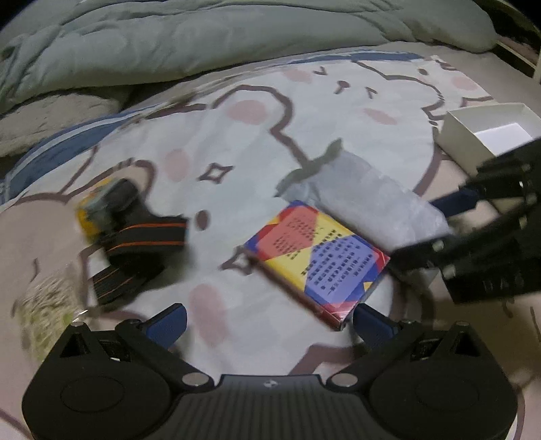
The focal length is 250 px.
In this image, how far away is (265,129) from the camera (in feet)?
0.865

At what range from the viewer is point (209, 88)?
0.288 meters

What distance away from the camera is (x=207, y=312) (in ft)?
0.581

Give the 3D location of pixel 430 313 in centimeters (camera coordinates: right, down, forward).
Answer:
(11.8, 4.9, 15.3)

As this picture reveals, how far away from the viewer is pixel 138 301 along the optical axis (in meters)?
0.187

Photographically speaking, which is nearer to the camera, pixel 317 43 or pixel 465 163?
pixel 465 163

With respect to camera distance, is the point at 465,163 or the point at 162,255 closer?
the point at 162,255

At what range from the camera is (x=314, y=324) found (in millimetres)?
162

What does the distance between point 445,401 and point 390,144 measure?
0.274 meters

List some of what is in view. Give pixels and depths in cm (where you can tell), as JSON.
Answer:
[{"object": "crumpled green duvet", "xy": [202, 44], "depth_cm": 37.0}, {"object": "open white box", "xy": [483, 132]}, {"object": "colourful card box", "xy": [315, 257], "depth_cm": 17.3}, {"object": "packet", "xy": [365, 199], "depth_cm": 19.0}, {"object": "speckled pouch", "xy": [47, 304]}]

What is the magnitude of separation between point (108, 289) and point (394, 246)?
22.1 centimetres

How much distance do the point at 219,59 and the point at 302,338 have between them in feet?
1.710

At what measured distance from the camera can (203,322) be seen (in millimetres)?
174

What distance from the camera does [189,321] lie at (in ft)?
0.575

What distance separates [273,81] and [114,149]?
238mm

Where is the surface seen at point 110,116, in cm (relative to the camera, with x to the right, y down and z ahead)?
(-27.6, -22.5, 33.2)

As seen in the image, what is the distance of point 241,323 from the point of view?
0.169m

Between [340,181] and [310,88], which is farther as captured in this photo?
[310,88]
